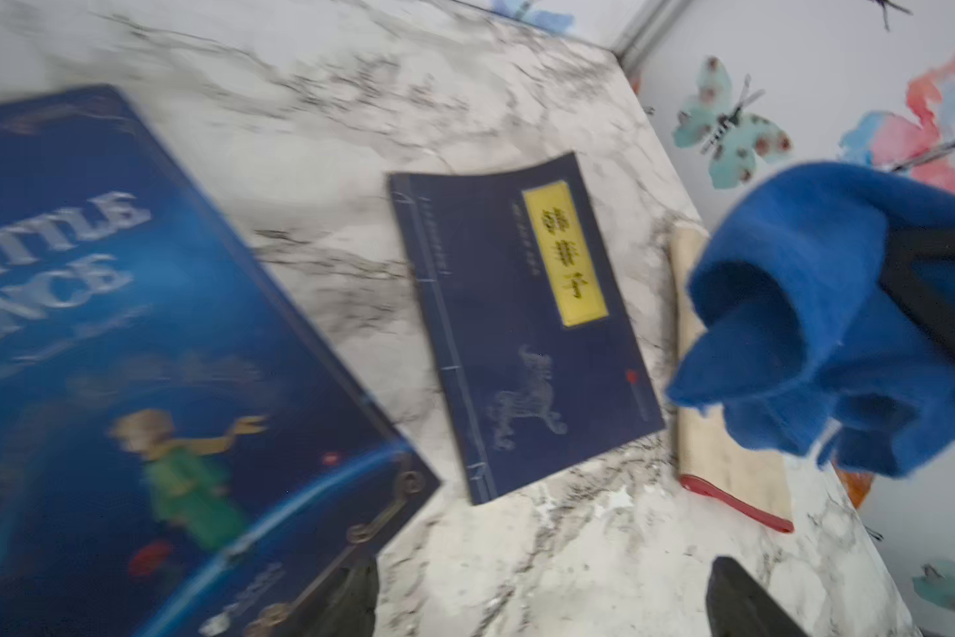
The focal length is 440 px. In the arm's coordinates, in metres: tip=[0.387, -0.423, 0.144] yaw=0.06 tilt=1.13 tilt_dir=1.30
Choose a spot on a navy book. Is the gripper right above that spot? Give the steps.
Navy book: pixel (511, 333)
Spot straight below the gripper: (359, 590)
Error right in the image ≈ 0.058 m
Error up in the image ≈ 0.125 m
Image right, in the arm's axes = (cos(yaw), sin(yaw)) = (cos(0.06), sin(0.06)) = (0.998, 0.060)
Image up, in the arm's axes = (-sin(yaw), cos(yaw)) = (-0.060, 0.998)
Move = error right × image right + error up × image up = 0.058 × (0.998, 0.060) + 0.125 × (-0.060, 0.998) = (0.050, 0.128) m
Target = tip + move = (0.387, -0.423) + (0.050, 0.128) = (0.437, -0.295) m
Length of the move = √(0.050² + 0.128²) = 0.137 m
Lined up (within 0.02 m)? 0.137 ≥ 0.02, so no
